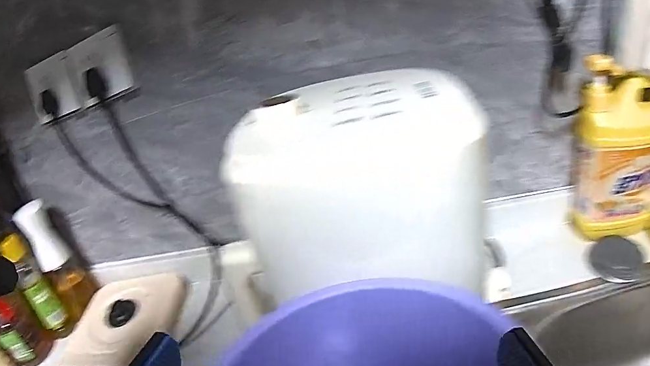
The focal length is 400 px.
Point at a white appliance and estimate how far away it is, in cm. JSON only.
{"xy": [356, 178], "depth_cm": 24.8}
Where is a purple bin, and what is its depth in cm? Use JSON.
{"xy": [335, 346], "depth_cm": 28.3}
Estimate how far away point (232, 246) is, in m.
0.41
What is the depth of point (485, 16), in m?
0.40
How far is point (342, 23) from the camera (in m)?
0.41
